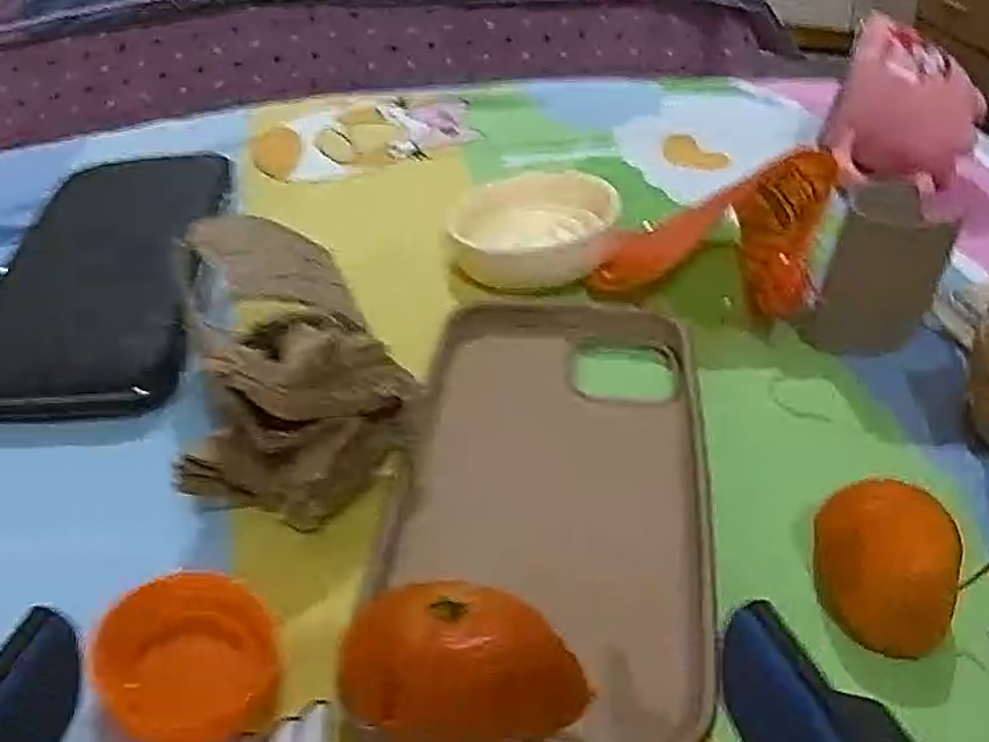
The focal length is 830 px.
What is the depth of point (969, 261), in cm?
28.5
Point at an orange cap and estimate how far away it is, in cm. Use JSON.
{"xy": [184, 662], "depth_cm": 16.4}
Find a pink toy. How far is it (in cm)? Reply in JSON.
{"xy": [908, 104], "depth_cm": 30.7}
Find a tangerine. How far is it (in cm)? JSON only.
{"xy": [463, 669], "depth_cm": 13.3}
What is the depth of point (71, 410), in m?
0.232
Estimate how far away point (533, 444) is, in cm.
21.5
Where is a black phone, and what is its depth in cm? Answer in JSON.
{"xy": [97, 290], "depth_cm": 26.6}
